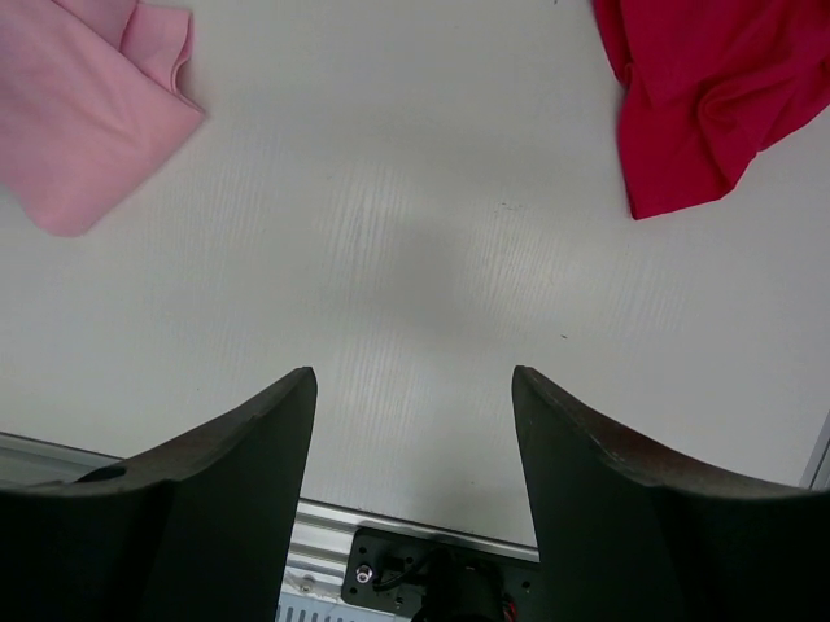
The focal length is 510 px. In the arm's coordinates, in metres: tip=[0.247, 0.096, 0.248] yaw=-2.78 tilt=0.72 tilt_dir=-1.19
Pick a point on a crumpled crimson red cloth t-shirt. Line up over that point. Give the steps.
Crumpled crimson red cloth t-shirt: at (707, 103)
Going straight down, the gripper lands at: (420, 288)
Gap right in the image ≈ 0.191 m
Gap up in the image ≈ 0.128 m
Image right, in the arm's axes = (cos(yaw), sin(yaw)) = (cos(-2.78), sin(-2.78)) = (-0.935, -0.354)
Image up, in the arm's axes = (-sin(yaw), cos(yaw)) = (0.354, -0.935)
Move = gap right * image right + gap up * image up = 0.191 * (-0.935, -0.354) + 0.128 * (0.354, -0.935) = (-0.133, -0.187) m
Goal = tip + move = (0.247, 0.096) + (-0.133, -0.187) = (0.114, -0.091) m
Length of the move = sqrt((-0.133)^2 + (-0.187)^2) = 0.229 m
Lined up before the move (within 0.02 m)? 0.229 >= 0.02, so no
